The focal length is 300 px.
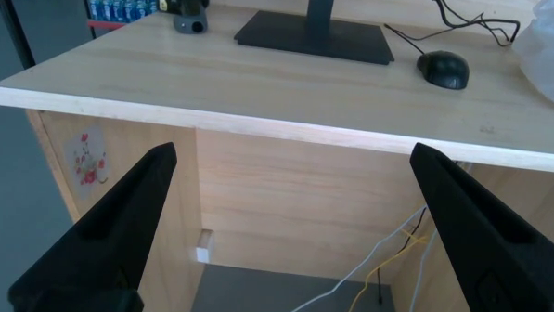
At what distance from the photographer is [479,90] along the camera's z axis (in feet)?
1.186

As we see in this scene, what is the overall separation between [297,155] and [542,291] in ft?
2.418

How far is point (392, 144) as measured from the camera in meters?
0.256

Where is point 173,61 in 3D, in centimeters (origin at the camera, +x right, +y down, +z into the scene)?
(-11.8, -10.8, 34.1)

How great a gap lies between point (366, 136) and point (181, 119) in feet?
0.535

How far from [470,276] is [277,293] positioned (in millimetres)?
1047

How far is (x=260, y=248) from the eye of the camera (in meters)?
1.033

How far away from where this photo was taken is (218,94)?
285 millimetres

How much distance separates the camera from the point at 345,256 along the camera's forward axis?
1024 mm

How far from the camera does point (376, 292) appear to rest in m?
1.058

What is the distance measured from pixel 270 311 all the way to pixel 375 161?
61.8cm

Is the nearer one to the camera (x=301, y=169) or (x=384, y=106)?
(x=384, y=106)

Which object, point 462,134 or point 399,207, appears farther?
point 399,207

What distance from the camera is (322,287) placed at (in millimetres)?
1056

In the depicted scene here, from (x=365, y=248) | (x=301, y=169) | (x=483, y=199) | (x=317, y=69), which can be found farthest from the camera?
(x=365, y=248)

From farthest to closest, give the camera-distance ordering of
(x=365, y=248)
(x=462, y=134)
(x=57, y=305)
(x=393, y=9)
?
1. (x=365, y=248)
2. (x=393, y=9)
3. (x=462, y=134)
4. (x=57, y=305)

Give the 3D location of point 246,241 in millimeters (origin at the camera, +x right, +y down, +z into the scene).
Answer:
(-106, 295, 1016)

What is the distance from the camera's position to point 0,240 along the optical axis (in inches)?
46.10

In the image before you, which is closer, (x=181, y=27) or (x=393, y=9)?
(x=181, y=27)

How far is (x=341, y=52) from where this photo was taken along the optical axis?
0.406 m

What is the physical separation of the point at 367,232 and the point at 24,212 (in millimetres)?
1401

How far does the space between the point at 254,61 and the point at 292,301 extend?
0.907 metres

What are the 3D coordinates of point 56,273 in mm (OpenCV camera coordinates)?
(-50, 26, 65)
